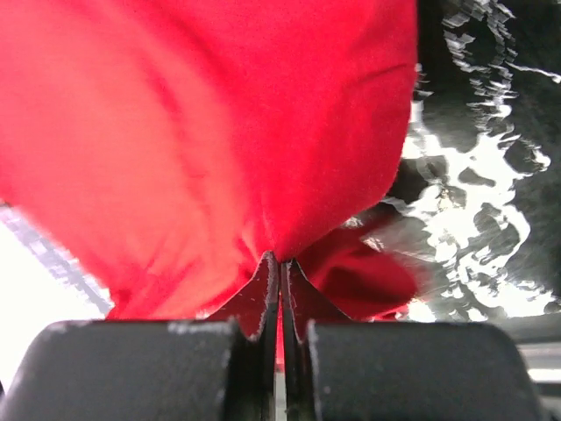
(1) Measured from the camera, is the spot at column 383, row 138 farther than the spot at column 406, row 241?
A) No B) Yes
Solution: A) No
(2) How much distance separates the camera from the spot at column 526, row 28?
A) 13 centimeters B) 6 centimeters C) 27 centimeters D) 59 centimeters
Solution: A) 13 centimeters
(3) I want to know how far the spot at column 462, row 409 is from the camera. Report lengths in centimetres. Roughly is fine.
Solution: 3 centimeters
(4) how far behind the spot at column 88, row 348, depth-wise, is the spot at column 179, row 239?
A) 55 centimeters B) 31 centimeters
Solution: B) 31 centimeters
